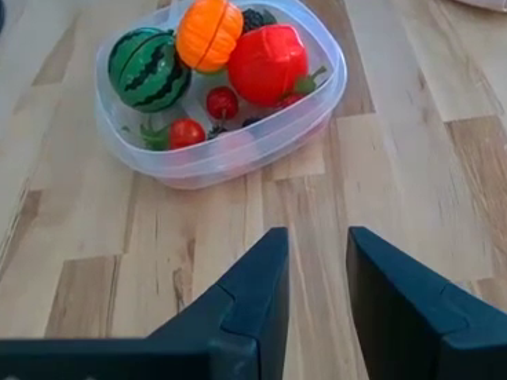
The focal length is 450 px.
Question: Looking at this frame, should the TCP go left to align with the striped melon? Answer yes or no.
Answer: yes

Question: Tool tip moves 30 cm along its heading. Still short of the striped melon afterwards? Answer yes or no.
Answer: no

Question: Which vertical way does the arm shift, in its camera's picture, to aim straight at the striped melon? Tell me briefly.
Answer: I'd say up.

